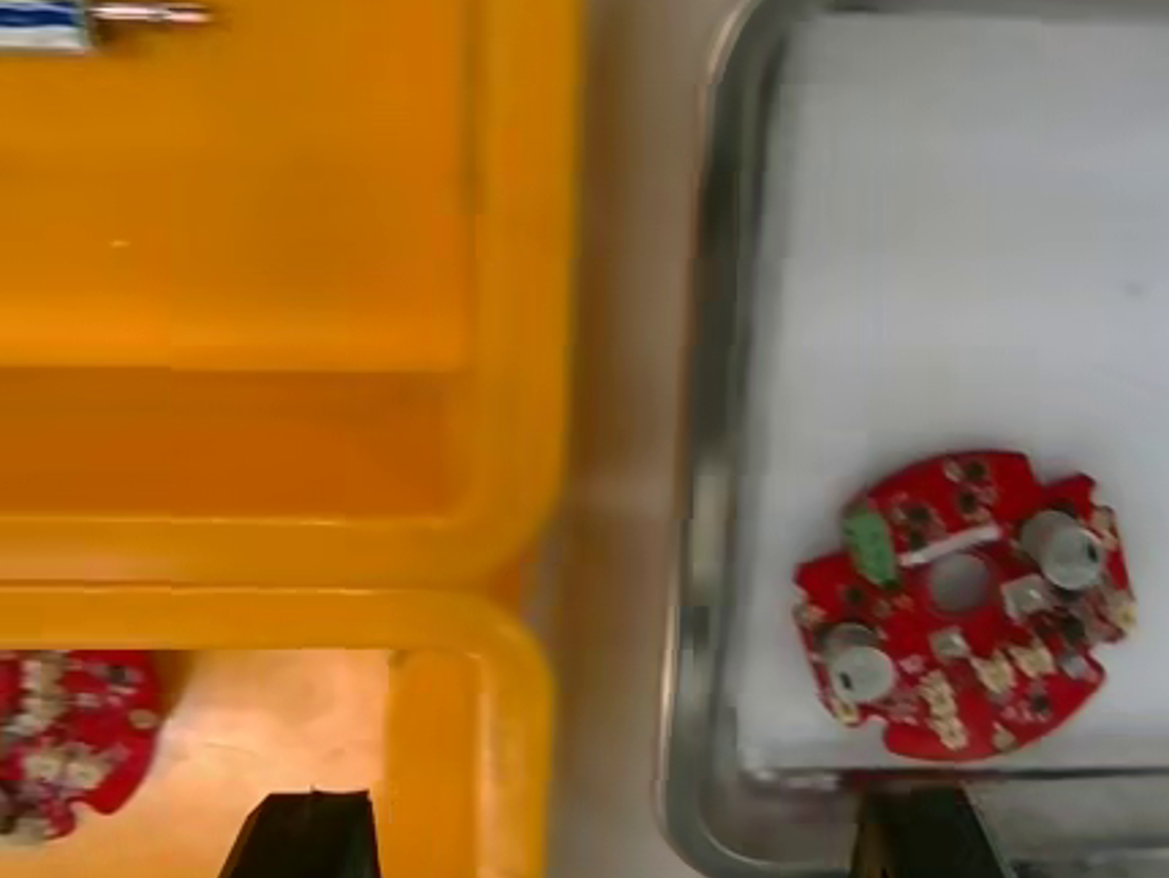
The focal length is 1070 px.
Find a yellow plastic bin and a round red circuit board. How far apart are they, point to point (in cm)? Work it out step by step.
Yellow plastic bin: at (433, 680), depth ~ 29.7 cm
Round red circuit board: at (961, 607), depth ~ 29.5 cm
Offset across the image ~ 14.8 cm
Depth offset = 29.7 - 29.5 = 0.2 cm
Straight-line distance = sqrt(offset across the image**2 + depth offset**2) = sqrt(14.8**2 + 0.2**2) = 14.8 cm
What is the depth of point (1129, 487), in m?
0.297
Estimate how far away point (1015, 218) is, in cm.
26.9
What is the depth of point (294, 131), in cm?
24.8
